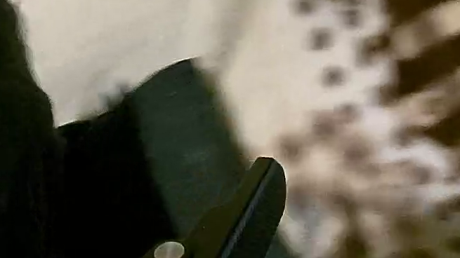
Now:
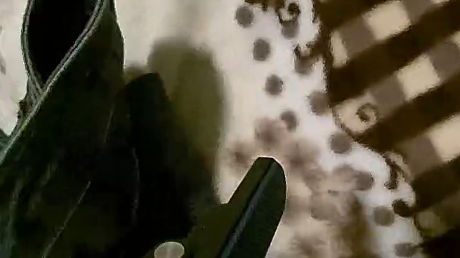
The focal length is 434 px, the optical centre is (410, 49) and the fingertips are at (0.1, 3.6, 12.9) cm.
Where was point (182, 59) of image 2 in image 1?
[232, 44]
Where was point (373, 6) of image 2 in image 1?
[441, 3]
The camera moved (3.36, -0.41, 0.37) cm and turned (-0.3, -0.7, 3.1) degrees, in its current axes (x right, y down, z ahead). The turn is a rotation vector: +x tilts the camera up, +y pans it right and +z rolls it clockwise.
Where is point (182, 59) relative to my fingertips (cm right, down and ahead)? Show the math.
In image 1: (232, 44)
Lens distortion: too large to triangulate
Estimated depth ≈ 22.1 cm
Right of the camera ≈ -12.9 cm
Down from the camera ≈ 0.6 cm
Offset = (right, down, depth) - fingertips = (-12.9, 0.6, 22.1) - (0.1, 3.6, 12.9) = (-13.0, -3.0, 9.2) cm
Would closing now pinch that exact spot? no
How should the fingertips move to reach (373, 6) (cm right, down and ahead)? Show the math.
In image 1: (441, 3)
Lens distortion: small
Corrected for the turn = (441, 3) rotated by (0.3, 0.7, -3.1) degrees = (444, -1)
Shift in x = 444 - 373 = 71 px
Pixels from centre = 444 - 410 = 34 px
Depth = (focal length * move right - pixels from centre * move ahead) / shift = (434 * 3.36 - 34 * 0.37) / 71 = (1458.24 - 12.58) / 71 = 1445.66 / 71 = 20.4 cm
Right of the camera = (x - centre x) * depth / focal length = (373 - 410) * 20.4 / 434 = -1.7 cm
Down from the camera = (y - centre y) * depth / focal length = (6 - 49) * 20.4 / 434 = -2.0 cm
Offset = (right, down, depth) - fingertips = (-1.7, -2.0, 20.4) - (0.1, 3.6, 12.9) = (-1.8, -5.6, 7.5) cm
Would closing now pinch that exact spot? no
